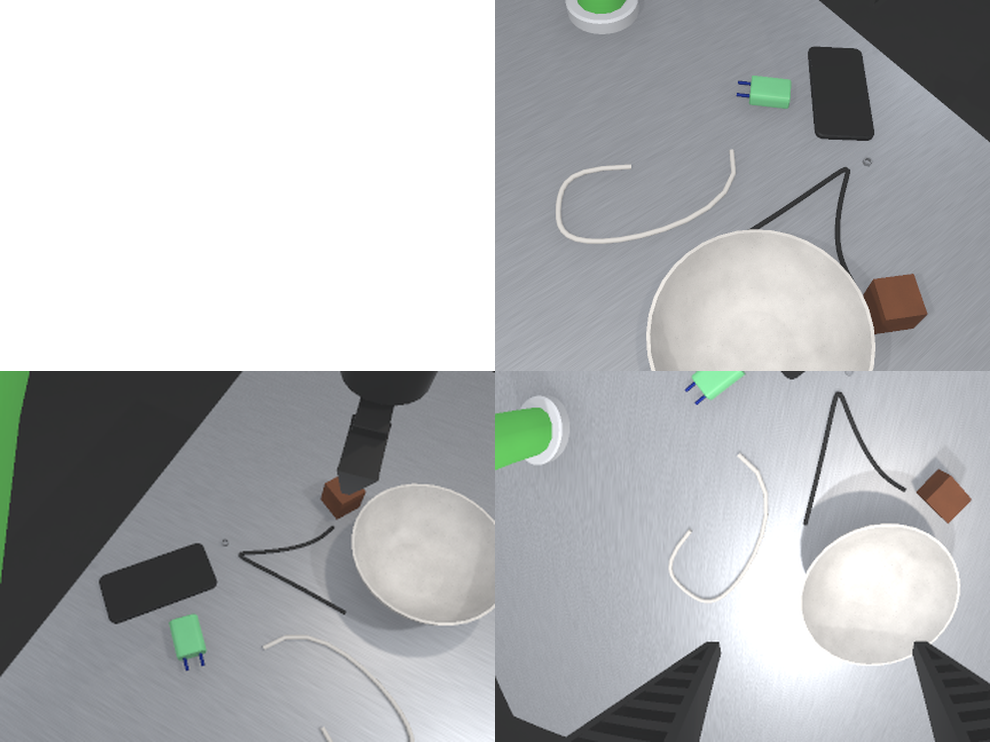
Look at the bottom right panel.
Prompt: Say the depth of the spot at pixel column 676, row 414. Measure in metres.
Response: 0.385

Prompt: What's farther from the viewpoint: the plug at column 716, row 376 or the spot at pixel column 631, row 553?
Response: spot at pixel column 631, row 553

Prompt: Tell me the distance from the viewpoint to the bowl at column 878, row 594. Measure in metres.
Response: 0.432

Prompt: distance camera the block at column 944, row 495
Measure in metres.
Response: 0.333

Prompt: Depth of the spot at pixel column 598, row 605 from the viewer, in metres?
Response: 0.515

